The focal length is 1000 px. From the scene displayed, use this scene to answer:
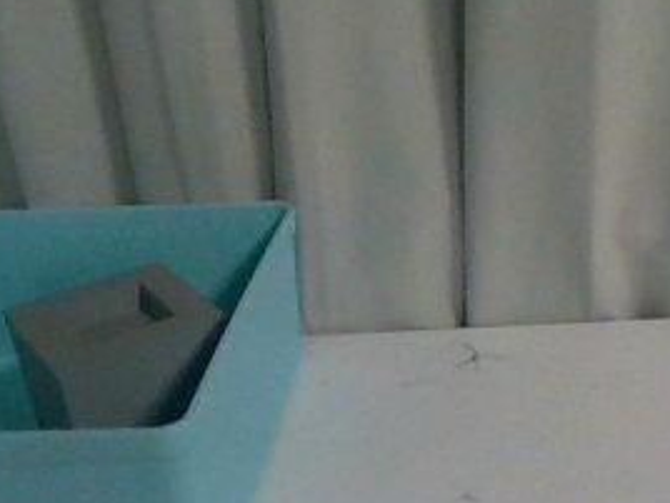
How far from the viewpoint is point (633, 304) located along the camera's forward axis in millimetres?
643

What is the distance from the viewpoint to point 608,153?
57.7 cm

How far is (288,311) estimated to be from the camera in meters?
0.60

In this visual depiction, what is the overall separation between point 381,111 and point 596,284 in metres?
0.17

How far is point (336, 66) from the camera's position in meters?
0.57

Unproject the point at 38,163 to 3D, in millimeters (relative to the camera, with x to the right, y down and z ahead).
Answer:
(-170, -50, 622)

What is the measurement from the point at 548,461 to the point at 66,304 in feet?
0.90

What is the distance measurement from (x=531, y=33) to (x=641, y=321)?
21.2 cm

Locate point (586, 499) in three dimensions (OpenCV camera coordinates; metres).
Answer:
(0.128, 0.126, 0.488)

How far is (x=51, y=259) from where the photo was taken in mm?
644

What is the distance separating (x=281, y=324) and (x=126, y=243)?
116 millimetres

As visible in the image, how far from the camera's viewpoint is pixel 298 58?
566 mm

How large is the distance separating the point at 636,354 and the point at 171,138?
1.013 feet

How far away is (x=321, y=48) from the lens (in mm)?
567

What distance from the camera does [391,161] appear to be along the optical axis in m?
0.61

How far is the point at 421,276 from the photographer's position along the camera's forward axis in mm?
644

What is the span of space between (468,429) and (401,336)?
0.373ft

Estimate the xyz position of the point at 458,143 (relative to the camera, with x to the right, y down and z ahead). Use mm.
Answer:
(76, -65, 606)
